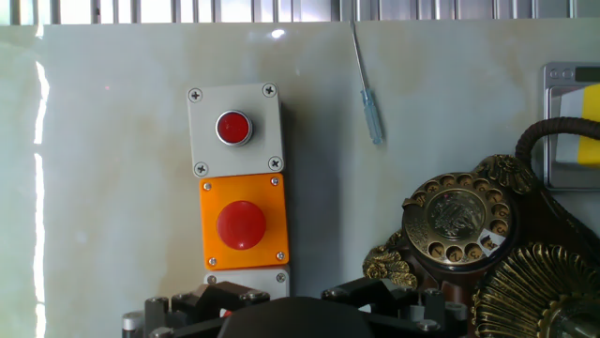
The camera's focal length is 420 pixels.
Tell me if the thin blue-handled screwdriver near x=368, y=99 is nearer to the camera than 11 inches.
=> Nope.
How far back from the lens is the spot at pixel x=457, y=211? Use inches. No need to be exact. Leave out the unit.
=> 13
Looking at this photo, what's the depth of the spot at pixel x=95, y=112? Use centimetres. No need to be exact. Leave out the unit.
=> 42
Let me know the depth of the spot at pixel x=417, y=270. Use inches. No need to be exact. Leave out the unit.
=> 15
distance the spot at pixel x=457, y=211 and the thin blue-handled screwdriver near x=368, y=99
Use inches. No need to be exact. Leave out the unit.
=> 6
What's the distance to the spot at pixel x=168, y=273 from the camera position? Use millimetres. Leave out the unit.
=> 420
